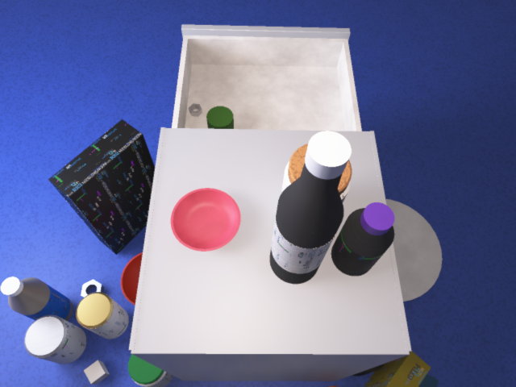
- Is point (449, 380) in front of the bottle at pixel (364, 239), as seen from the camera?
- No
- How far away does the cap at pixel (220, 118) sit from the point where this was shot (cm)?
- Looks like 64.6 centimetres.
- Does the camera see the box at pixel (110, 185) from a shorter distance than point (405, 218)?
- Yes
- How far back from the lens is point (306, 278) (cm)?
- 45.7 centimetres, roughly.
